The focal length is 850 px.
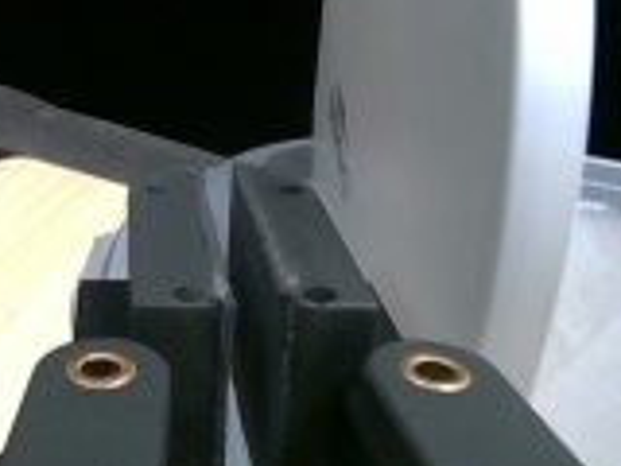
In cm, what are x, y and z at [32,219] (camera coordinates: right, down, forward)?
(-21.1, -1.0, 62.0)

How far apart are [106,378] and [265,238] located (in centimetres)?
2.8

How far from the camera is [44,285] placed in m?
0.562

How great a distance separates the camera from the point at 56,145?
181.9cm

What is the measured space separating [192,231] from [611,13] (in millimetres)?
1325

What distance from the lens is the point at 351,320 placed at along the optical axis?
0.081m

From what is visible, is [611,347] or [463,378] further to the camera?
[611,347]

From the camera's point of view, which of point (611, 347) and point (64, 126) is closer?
point (611, 347)

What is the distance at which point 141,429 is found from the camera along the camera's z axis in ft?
0.208

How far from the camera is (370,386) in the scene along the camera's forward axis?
0.074m

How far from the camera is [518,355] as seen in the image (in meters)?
0.119

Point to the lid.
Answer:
(463, 5)

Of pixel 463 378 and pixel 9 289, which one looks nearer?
pixel 463 378

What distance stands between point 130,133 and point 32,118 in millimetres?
241

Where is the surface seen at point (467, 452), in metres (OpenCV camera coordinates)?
(0.011, 0.016, 0.066)

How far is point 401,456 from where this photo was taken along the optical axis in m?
0.068

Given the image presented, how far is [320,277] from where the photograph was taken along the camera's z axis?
0.279ft

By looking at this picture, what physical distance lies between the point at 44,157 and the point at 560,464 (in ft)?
5.953
